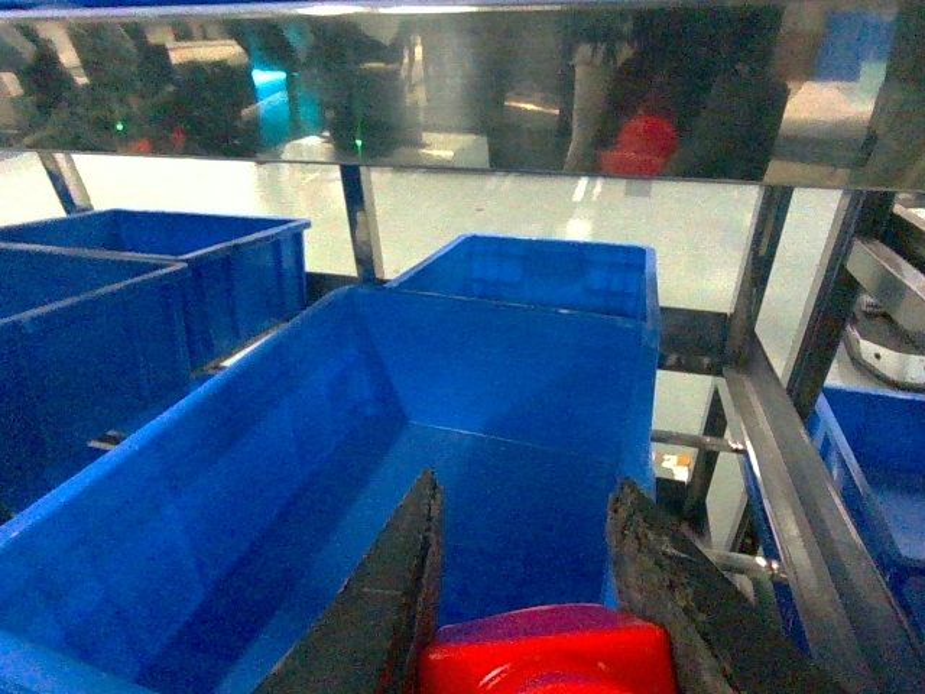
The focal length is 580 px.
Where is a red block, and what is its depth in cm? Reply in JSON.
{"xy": [548, 655], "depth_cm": 7.0}
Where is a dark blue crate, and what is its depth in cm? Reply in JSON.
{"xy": [217, 477], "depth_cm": 45.2}
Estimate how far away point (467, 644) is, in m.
0.074
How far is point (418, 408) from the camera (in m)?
0.671
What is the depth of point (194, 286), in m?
0.832
